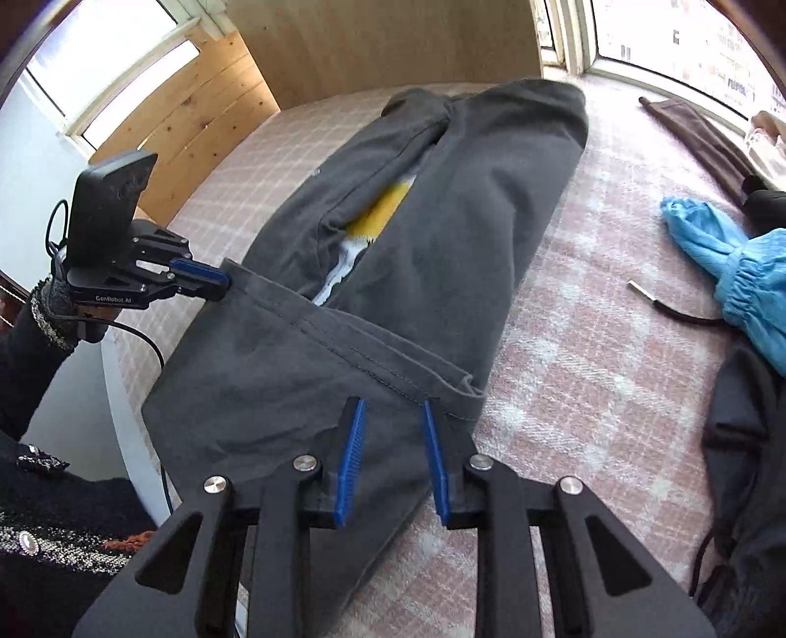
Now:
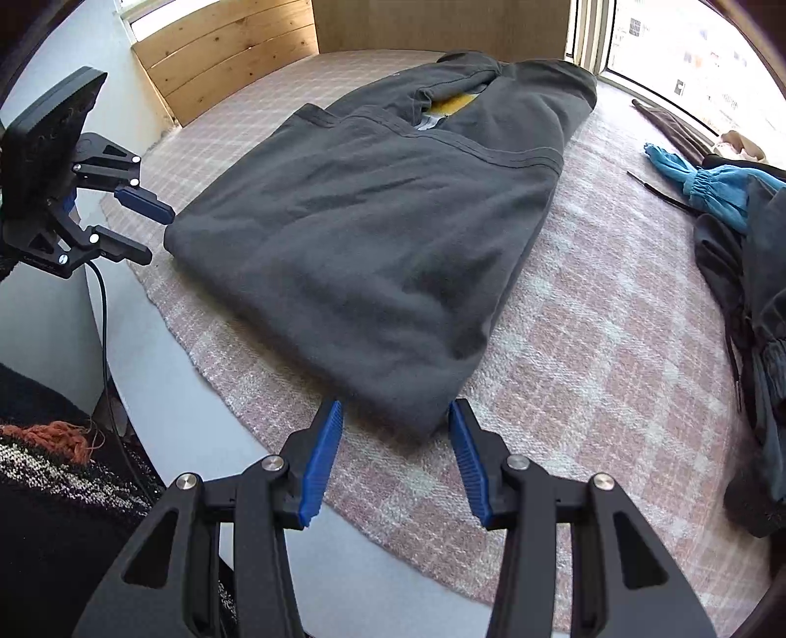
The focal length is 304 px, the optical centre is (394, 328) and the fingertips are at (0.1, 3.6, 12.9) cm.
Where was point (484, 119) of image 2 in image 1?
[397, 268]
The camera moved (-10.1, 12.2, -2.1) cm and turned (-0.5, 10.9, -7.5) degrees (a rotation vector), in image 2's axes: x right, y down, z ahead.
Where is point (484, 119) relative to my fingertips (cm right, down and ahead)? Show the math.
In image 1: (397, 268)
Lens distortion: too large to triangulate
Depth by eye ≈ 20.1 cm
Right of the camera ≈ 7.5 cm
Down from the camera ≈ -17.4 cm
Offset = (right, down, depth) - fingertips = (7.5, -17.4, 20.1) - (0.1, 3.6, 12.9) = (7.4, -21.0, 7.2) cm
Between the fingers? no
